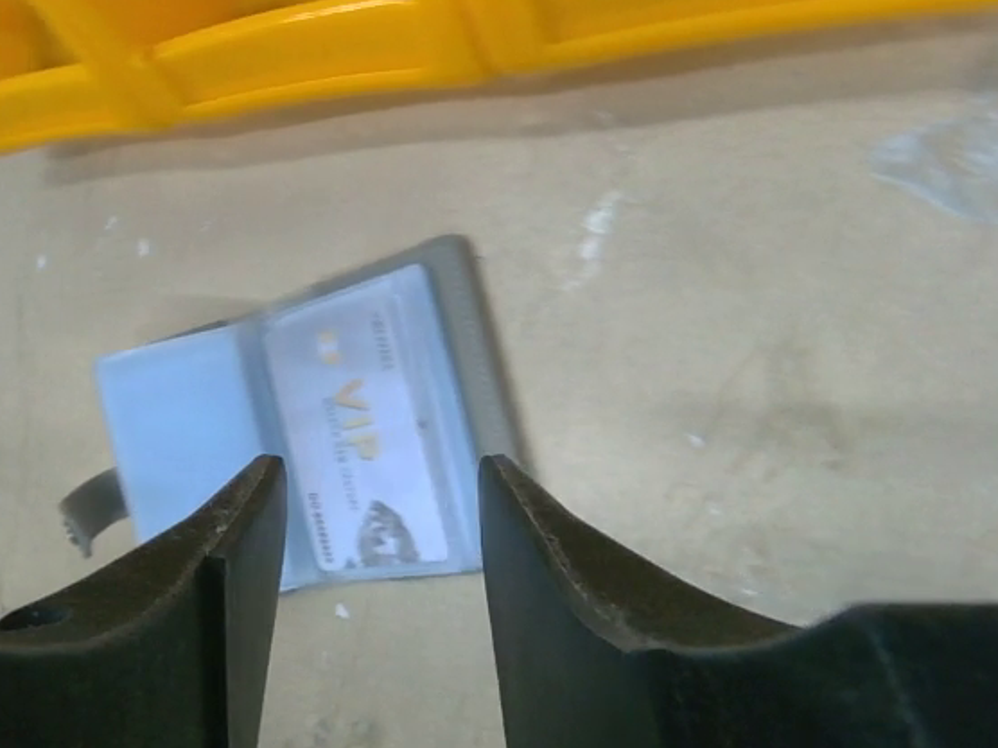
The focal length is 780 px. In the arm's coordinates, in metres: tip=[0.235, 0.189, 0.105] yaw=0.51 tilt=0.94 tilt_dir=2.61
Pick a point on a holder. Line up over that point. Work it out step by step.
Holder: pixel (377, 470)
Where the gripper would land: (567, 409)
Gap right in the image ≈ -0.059 m
Gap up in the image ≈ -0.023 m
Image right, in the arm's axes = (cos(yaw), sin(yaw)) = (cos(0.51), sin(0.51)) = (0.873, 0.488)
Image up, in the arm's axes = (-sin(yaw), cos(yaw)) = (-0.488, 0.873)
Move = gap right × image right + gap up × image up = -0.059 × (0.873, 0.488) + (-0.023) × (-0.488, 0.873) = (-0.040, -0.049) m
Target = tip + move = (0.235, 0.189) + (-0.040, -0.049) = (0.195, 0.140) m
Length of the move = √((-0.040)² + (-0.049)²) = 0.063 m
Lined up to begin with (within 0.02 m)? 0.063 ≥ 0.02, so no
